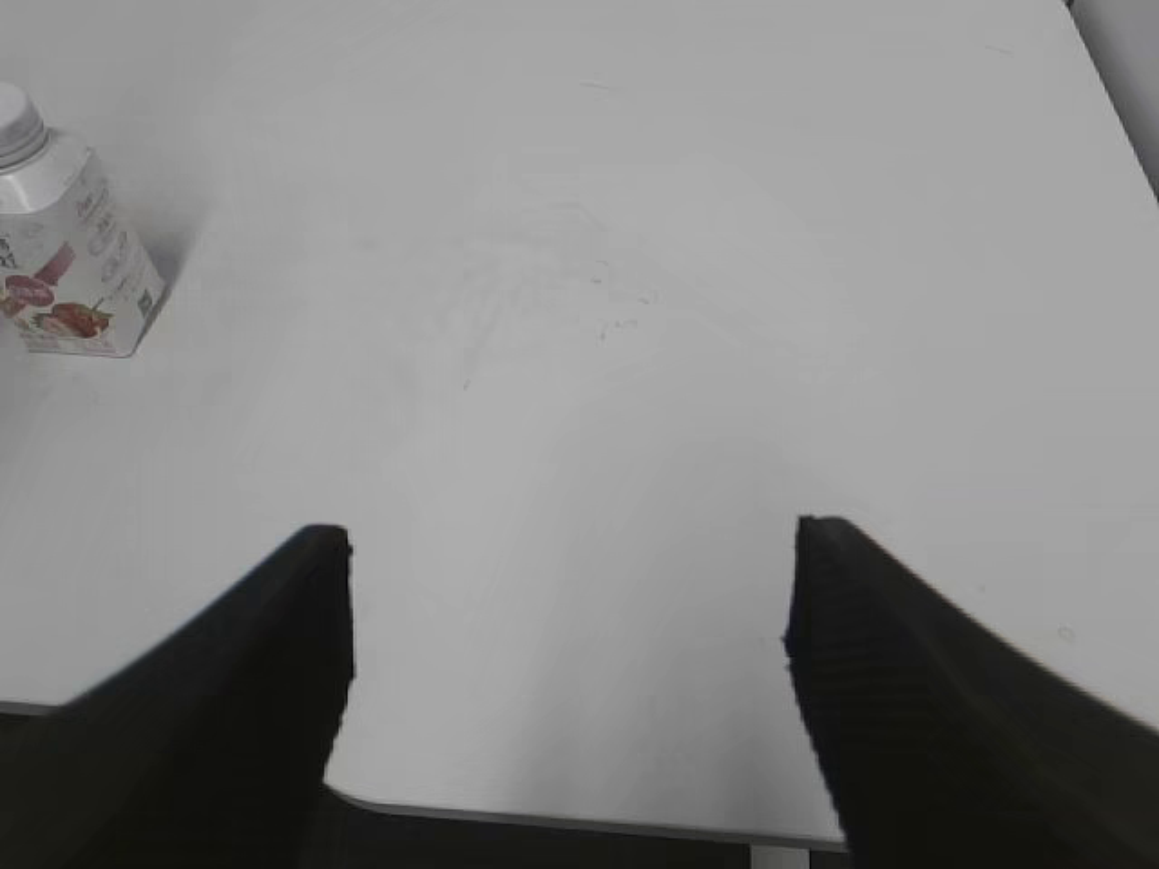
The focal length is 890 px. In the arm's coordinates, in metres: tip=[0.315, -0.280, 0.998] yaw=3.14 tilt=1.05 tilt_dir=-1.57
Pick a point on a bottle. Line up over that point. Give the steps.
Bottle: at (73, 254)
Spot straight below the gripper: (565, 868)
Error right in the picture ≈ -0.214 m
Error up in the picture ≈ 0.238 m
Picture right, in the arm's axes = (cos(yaw), sin(yaw)) = (cos(3.14), sin(3.14)) = (-1.000, 0.002)
Picture up, in the arm's axes = (-sin(yaw), cos(yaw)) = (-0.002, -1.000)
Move = error right × picture right + error up × picture up = -0.214 × (-1.000, 0.002) + 0.238 × (-0.002, -1.000) = (0.214, -0.238) m
Goal = tip + move = (0.315, -0.280) + (0.214, -0.238) = (0.529, -0.518) m
Distance to move = √(0.214² + (-0.238)²) = 0.320 m
Lined up already (within 0.02 m)? 0.320 ≥ 0.02, so no
